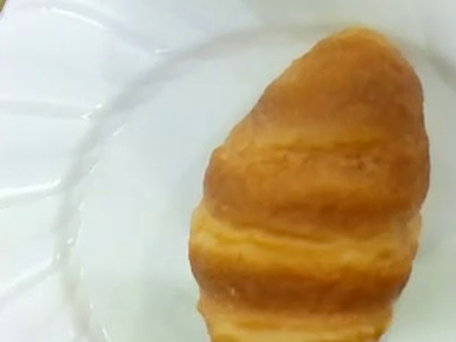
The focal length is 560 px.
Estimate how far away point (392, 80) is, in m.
0.107
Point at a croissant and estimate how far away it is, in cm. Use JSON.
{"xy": [312, 223], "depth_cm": 10.5}
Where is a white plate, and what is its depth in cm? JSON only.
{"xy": [47, 145], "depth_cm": 14.1}
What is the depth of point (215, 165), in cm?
11.6
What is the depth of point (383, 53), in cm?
10.9
